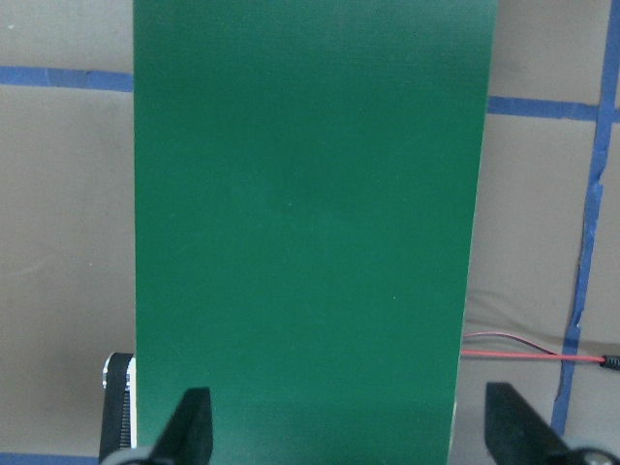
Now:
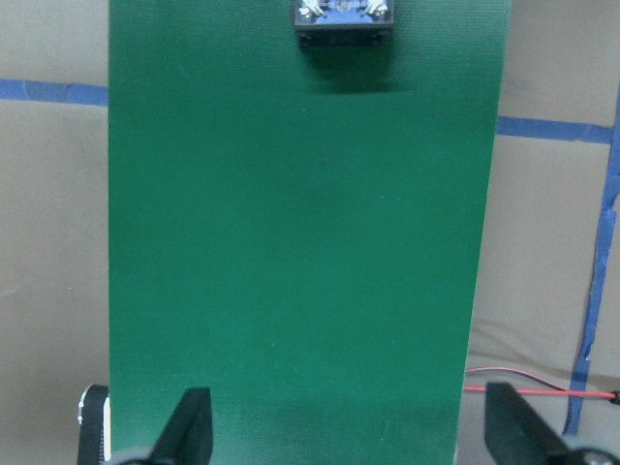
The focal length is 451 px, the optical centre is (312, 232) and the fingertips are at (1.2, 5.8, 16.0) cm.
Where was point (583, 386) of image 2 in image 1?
[575, 351]
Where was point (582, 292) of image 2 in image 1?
[572, 261]
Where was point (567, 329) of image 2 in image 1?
[558, 298]
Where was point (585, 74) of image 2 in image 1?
[571, 55]
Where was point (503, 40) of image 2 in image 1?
[491, 31]
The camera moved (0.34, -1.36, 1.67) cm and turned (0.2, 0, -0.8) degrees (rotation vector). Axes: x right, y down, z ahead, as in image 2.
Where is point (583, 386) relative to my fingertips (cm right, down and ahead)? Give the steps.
Same point in image 1: (575, 351)
Lens distortion: small
Without the rotation = (575, 351) rotated by (-0.2, 0, 0.8) degrees = (574, 356)
Shift in y = 356 - 386 = -30 px
Pixels from centre = 356 - 232 = 124 px
Depth = (focal length · move down - pixels from centre · move ahead) / shift = (451 · (-1.36) - 124 · 1.67) / (-30) = (-613.36 - 207.08) / (-30) = -820.44 / (-30) = 27.3 cm
Right of the camera = (x - centre x) · depth / focal length = (583 - 312) · 27.3 / 451 = 16.4 cm
Down from the camera = (y - centre y) · depth / focal length = (386 - 232) · 27.3 / 451 = 9.3 cm
From the fingertips = (right, down, depth) - fingertips = (16.4, 9.3, 27.3) - (1.2, 5.8, 16.0) = (15.2, 3.5, 11.3) cm
Between the fingers? no
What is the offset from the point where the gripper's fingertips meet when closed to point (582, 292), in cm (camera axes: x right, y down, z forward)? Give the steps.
Same point in image 1: (572, 261)
Lens distortion: small
Without the rotation = (572, 261) rotated by (-0.2, 0, 0.8) degrees = (572, 266)
Shift in y = 266 - 292 = -26 px
Pixels from centre = 266 - 232 = 34 px
Depth = (focal length · move down - pixels from centre · move ahead) / shift = (451 · (-1.36) - 34 · 1.67) / (-26) = (-613.36 - 56.78) / (-26) = -670.14 / (-26) = 25.8 cm
Right of the camera = (x - centre x) · depth / focal length = (582 - 312) · 25.8 / 451 = 15.4 cm
Down from the camera = (y - centre y) · depth / focal length = (292 - 232) · 25.8 / 451 = 3.4 cm
From the fingertips = (right, down, depth) - fingertips = (15.4, 3.4, 25.8) - (1.2, 5.8, 16.0) = (14.2, -2.4, 9.8) cm
Between the fingers? no
